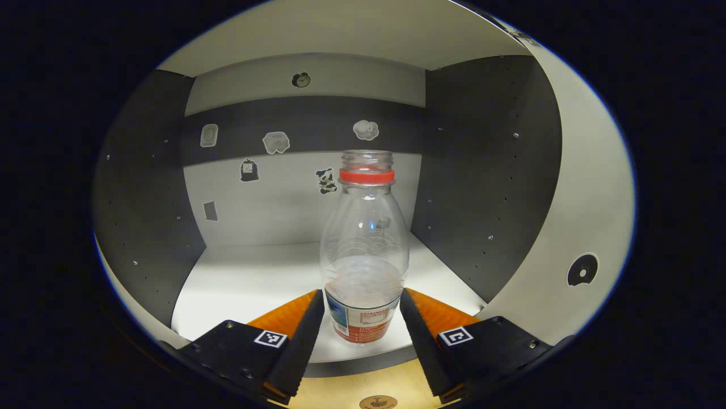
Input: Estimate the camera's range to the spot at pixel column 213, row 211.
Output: 272 millimetres
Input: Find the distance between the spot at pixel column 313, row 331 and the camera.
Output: 92 millimetres
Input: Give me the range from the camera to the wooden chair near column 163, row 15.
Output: not in view
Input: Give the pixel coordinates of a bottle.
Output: column 364, row 250
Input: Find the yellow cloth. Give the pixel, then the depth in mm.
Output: can't see any yellow cloth
